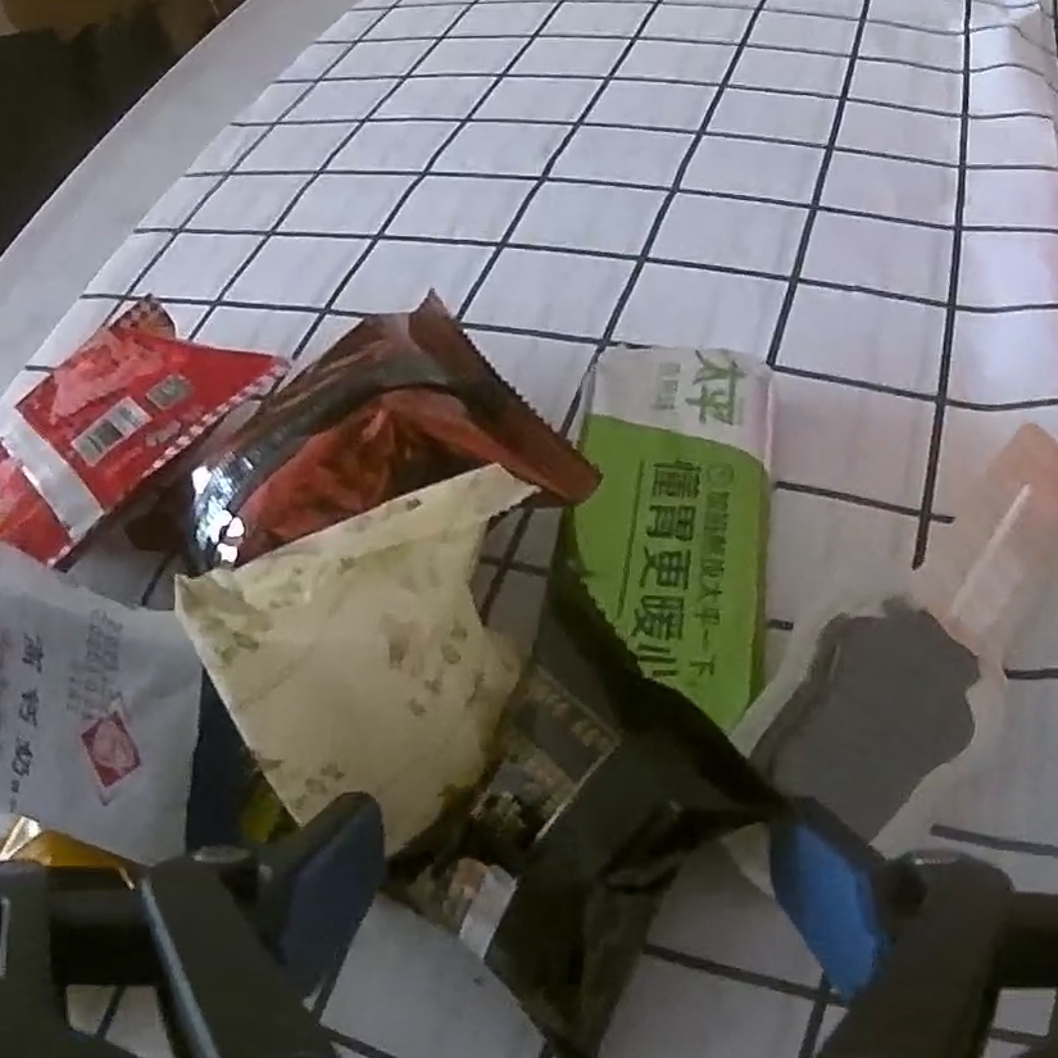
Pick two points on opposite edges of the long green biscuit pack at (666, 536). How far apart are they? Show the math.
True size ≈ 4.3 cm
Opposite edges: (563, 531), (765, 542)
Apparent size = sqrt((765 - 563)^2 + (542 - 531)^2) = 202 px
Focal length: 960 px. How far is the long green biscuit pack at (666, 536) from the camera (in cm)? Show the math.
Distance from the camera = focal length * true size / apparent size = 960 * 4.3 / 202 = 20.4 cm
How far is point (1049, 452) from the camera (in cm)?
21.4
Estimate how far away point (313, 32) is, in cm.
42.2
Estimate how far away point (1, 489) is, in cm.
21.5
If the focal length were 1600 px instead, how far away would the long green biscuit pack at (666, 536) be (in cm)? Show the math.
Distance from the camera = focal length * true size / apparent size = 1600 * 4.3 / 202 = 34.1 cm
